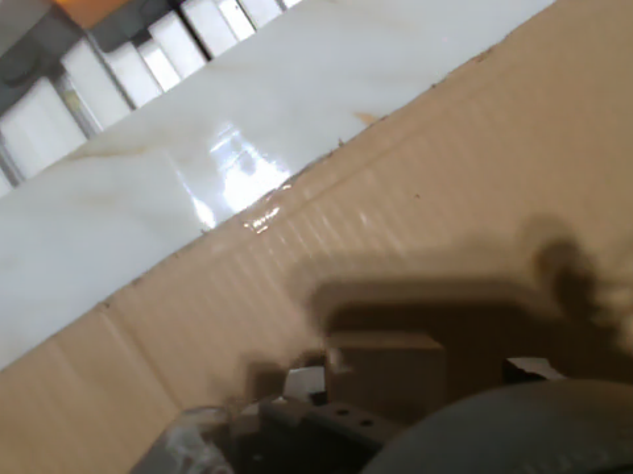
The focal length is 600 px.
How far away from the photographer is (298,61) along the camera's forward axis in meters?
0.31

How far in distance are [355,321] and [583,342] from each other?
0.12 m

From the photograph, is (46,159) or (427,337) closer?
(427,337)

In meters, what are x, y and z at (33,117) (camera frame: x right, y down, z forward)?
(-0.144, -0.061, 0.305)

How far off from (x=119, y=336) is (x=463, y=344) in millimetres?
174

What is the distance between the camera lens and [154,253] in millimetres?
302

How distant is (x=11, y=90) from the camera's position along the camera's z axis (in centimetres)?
29.2

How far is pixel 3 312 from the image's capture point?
0.30 metres

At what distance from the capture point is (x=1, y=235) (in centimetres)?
30.1

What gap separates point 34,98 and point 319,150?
0.15 metres

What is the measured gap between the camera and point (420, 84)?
307 mm

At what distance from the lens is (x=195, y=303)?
30.0 cm

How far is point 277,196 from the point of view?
0.992ft

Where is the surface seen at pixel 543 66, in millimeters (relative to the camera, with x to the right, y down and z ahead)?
(115, -86, 306)

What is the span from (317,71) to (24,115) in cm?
15.1

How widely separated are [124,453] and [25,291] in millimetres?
96

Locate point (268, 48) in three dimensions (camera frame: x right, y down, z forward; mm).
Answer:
(-25, -97, 306)

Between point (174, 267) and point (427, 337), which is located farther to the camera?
point (174, 267)

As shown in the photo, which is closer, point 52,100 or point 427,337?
point 427,337

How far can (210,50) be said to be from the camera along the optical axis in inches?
12.10
